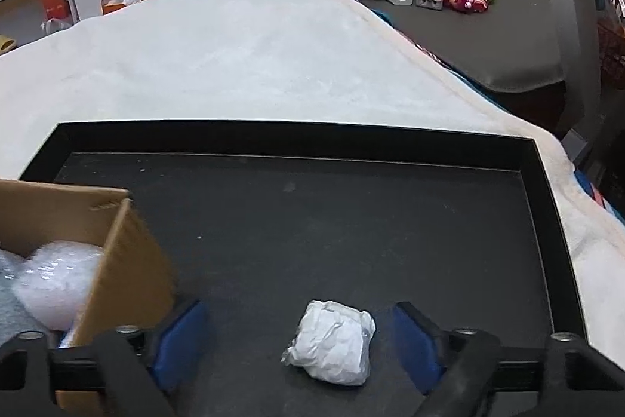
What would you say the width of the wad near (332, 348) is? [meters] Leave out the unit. 0.041
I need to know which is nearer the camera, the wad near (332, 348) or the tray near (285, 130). wad
